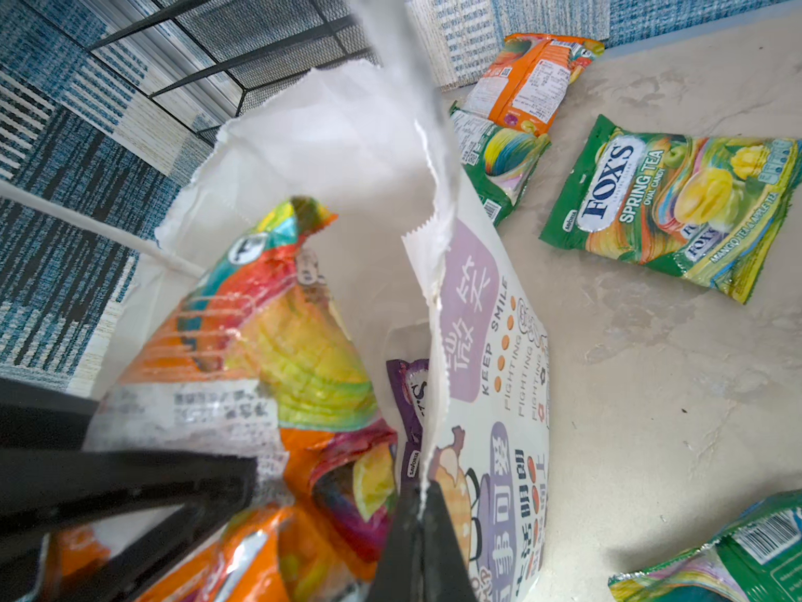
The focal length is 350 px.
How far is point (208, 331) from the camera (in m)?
0.081
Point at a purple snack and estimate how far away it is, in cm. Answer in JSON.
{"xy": [406, 392], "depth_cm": 34.1}
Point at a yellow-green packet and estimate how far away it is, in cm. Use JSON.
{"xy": [676, 204], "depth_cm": 29.0}
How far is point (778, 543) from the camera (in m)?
0.203
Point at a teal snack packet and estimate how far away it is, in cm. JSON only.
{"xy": [776, 570], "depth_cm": 19.8}
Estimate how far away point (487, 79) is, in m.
0.433
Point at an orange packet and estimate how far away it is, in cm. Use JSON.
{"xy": [520, 89], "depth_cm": 40.3}
